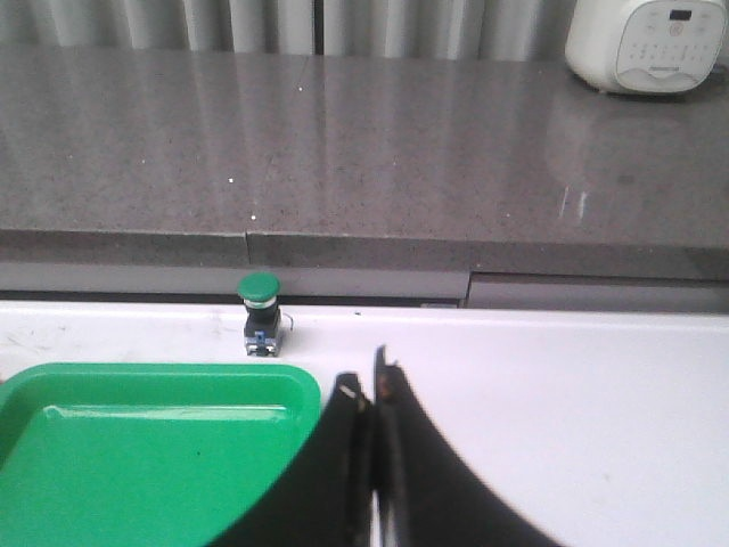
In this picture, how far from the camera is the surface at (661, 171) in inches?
26.9

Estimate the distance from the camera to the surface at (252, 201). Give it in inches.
23.4

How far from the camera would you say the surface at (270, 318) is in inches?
20.5

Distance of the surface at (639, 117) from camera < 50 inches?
Yes

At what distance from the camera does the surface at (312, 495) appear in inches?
2.8

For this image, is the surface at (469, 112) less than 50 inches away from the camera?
Yes

